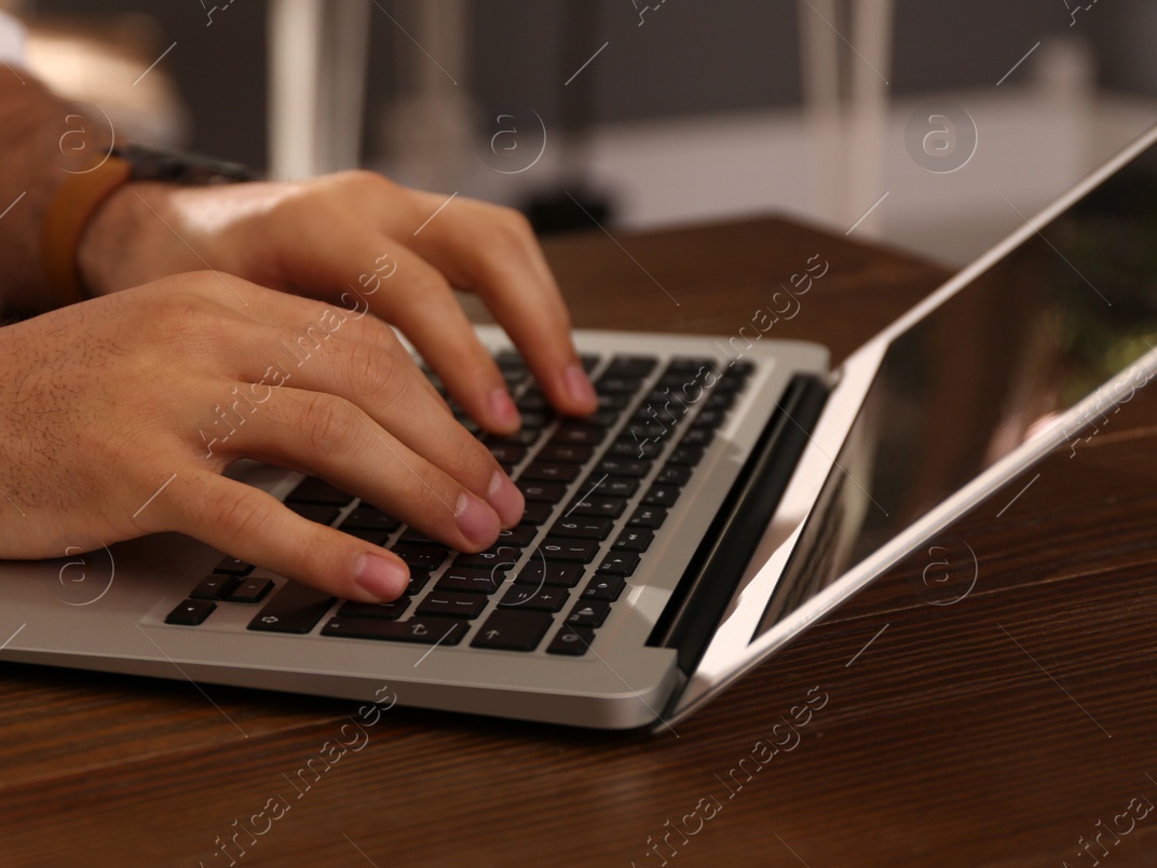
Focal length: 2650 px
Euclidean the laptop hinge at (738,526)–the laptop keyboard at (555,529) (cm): 6.3
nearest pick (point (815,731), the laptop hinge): point (815,731)
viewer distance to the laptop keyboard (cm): 81.4
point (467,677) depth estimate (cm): 71.5
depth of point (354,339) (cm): 83.1
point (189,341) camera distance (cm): 81.9
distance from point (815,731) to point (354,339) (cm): 19.8
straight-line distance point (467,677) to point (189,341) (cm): 15.9
